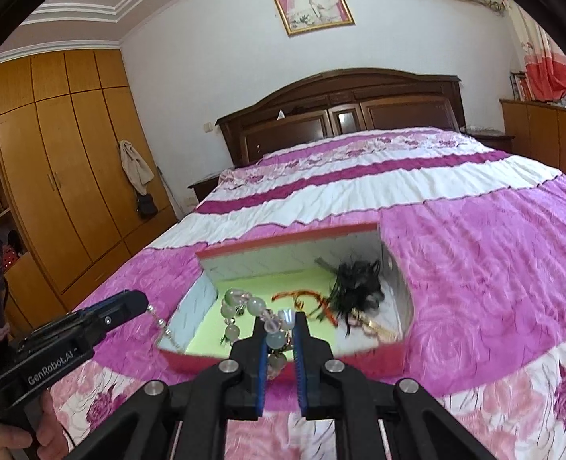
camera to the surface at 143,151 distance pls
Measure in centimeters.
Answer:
210.4 cm
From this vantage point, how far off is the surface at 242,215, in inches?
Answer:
31.6 in
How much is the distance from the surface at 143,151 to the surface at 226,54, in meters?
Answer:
1.241 m
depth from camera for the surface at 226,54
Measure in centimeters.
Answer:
167.3 cm
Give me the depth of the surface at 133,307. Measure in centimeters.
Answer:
14.7 cm
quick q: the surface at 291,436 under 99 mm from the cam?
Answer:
nope
